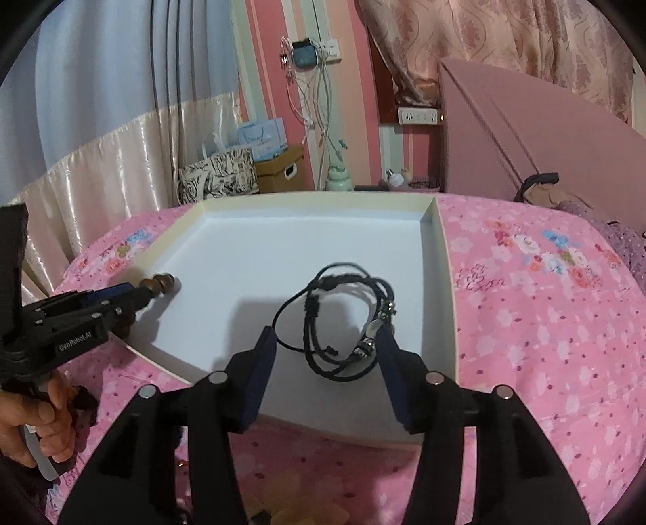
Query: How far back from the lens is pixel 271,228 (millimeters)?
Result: The depth is 301 mm.
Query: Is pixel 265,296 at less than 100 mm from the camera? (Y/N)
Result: N
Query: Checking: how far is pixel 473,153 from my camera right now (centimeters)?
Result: Depth: 65.3 cm.
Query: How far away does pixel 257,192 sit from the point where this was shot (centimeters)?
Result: Close to 74.1 cm.
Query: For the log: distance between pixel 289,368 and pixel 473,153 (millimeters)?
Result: About 841 mm.
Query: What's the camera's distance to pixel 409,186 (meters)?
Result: It's about 0.863 m away.
